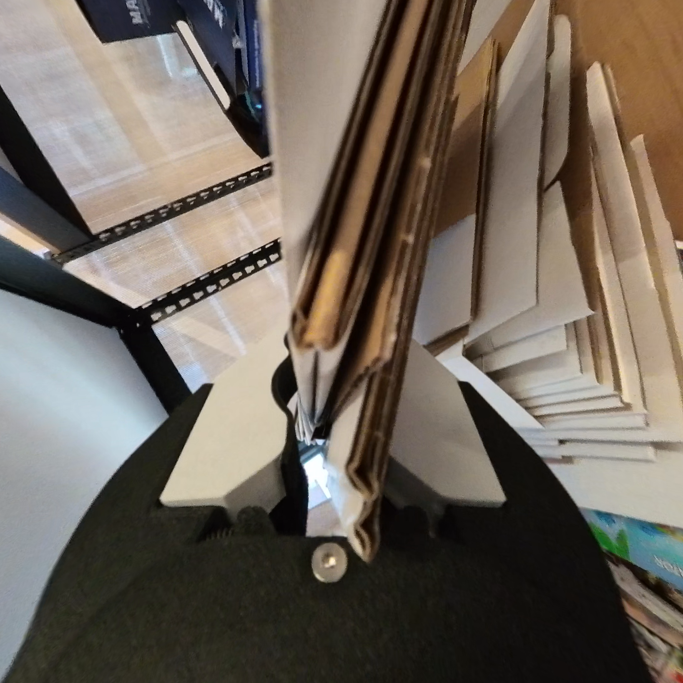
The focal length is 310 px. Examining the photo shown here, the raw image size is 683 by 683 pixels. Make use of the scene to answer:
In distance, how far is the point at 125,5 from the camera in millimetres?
549

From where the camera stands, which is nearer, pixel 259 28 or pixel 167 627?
pixel 167 627

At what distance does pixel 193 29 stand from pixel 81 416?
2.093 feet

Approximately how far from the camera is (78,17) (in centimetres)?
66.6

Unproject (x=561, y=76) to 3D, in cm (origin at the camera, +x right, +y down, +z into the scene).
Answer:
(17.2, -20.7, 24.7)

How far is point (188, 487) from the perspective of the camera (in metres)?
0.065

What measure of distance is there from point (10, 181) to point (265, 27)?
581 millimetres

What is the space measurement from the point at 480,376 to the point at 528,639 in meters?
0.270

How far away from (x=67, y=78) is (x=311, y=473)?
0.970 m

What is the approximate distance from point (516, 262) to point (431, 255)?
0.419 feet

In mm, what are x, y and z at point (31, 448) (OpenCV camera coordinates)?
(-252, 87, 248)

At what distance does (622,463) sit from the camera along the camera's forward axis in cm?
24.8

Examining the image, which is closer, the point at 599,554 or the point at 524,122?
the point at 599,554

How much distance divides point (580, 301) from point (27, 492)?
40.2 centimetres

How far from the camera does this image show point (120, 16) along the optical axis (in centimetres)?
56.1

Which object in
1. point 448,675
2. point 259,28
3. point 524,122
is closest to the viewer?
point 448,675

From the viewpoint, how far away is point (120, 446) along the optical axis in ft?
1.229

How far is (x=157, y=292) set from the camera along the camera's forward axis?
631mm

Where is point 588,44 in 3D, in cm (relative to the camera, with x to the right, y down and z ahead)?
(22.9, -27.4, 29.3)

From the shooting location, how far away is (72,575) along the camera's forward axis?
0.169 ft

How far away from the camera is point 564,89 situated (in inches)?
9.43

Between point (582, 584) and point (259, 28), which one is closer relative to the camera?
point (582, 584)

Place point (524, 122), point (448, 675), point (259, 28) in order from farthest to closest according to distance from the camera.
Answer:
point (259, 28), point (524, 122), point (448, 675)
